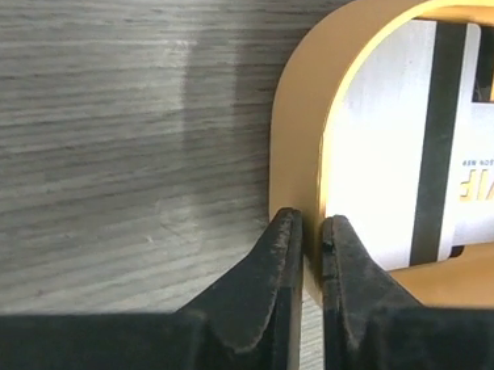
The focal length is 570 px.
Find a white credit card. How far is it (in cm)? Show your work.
Pixel: (443, 156)
Opposite edges: (417, 264), (467, 25)
Size in the image = sqrt((467 - 417)**2 + (264 - 25)**2) = 244 px
True size ~ 8.4 cm
Depth = focal length * true size / size in the image = 570 * 8.4 / 244 = 19.6 cm
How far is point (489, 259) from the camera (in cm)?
21.4
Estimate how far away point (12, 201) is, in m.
0.134
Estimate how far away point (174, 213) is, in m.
0.159
